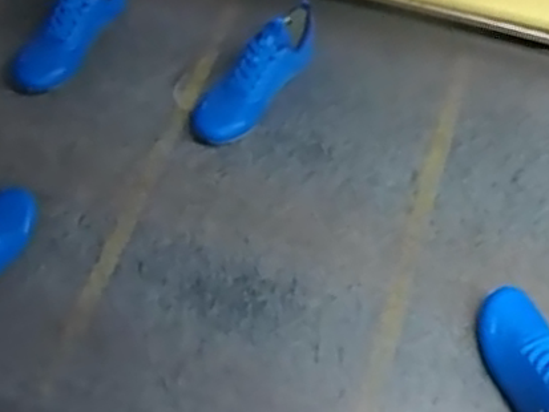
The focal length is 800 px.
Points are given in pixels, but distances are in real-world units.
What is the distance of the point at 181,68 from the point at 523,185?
0.50 metres

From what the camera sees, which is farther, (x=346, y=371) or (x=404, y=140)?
(x=404, y=140)

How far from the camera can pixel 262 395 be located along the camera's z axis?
2.898ft

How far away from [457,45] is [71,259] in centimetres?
63.2

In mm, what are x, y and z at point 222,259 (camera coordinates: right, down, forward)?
(-63, 66, 971)

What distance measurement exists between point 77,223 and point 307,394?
366 millimetres

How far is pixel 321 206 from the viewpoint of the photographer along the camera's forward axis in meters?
1.02

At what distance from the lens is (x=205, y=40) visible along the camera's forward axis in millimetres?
1168

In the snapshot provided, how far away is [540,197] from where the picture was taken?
1044 mm

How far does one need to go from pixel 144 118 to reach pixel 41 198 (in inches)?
6.98

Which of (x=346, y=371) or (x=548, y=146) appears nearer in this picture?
(x=346, y=371)

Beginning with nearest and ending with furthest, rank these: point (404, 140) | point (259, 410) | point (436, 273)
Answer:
1. point (259, 410)
2. point (436, 273)
3. point (404, 140)

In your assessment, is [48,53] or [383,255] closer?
[383,255]

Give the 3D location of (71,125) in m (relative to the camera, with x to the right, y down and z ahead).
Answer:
(-0.282, -0.111, 1.100)

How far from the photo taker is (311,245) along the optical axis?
991mm

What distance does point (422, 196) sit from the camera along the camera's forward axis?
1025mm

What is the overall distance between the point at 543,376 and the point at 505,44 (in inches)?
21.10

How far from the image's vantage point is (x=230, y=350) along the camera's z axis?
0.91 meters

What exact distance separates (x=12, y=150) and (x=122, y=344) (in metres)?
0.33

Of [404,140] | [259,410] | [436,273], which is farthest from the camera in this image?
[404,140]

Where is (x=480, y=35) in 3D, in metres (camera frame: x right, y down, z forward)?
(0.303, -0.251, 1.181)

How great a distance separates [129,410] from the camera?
896mm

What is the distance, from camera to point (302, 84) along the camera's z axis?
1.10 metres
